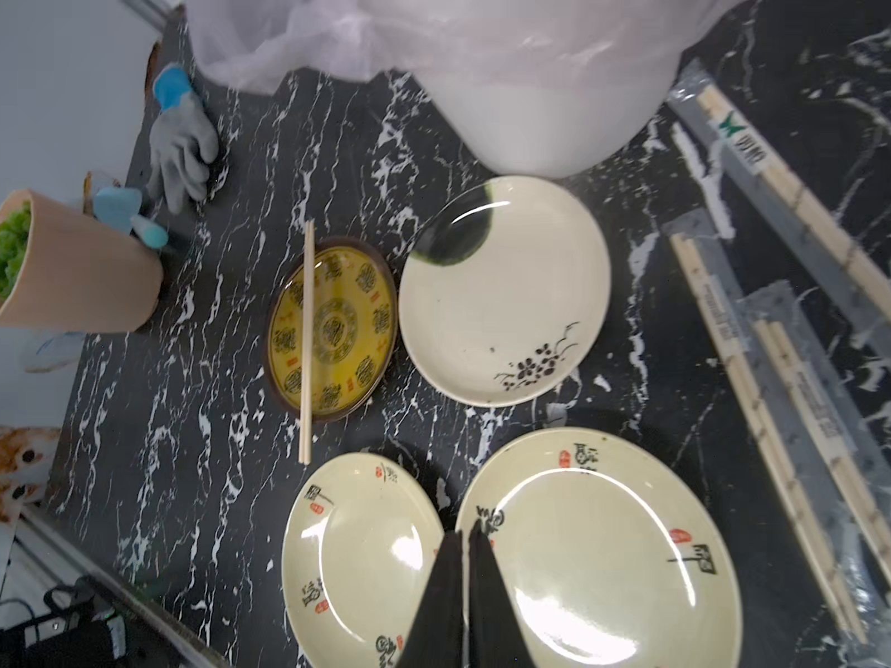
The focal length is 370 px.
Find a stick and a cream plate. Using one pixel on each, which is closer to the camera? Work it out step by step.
Stick: pixel (309, 235), depth ≈ 33.5 cm
Cream plate: pixel (610, 550), depth ≈ 21.5 cm
Compare the depths: 21.5 < 33.5
Closer: cream plate
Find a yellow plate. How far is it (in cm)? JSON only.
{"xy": [353, 279], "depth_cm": 33.0}
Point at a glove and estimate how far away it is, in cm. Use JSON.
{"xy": [182, 140], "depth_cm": 44.7}
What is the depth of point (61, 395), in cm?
55.3
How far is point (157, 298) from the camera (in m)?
0.46
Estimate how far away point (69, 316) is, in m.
0.40
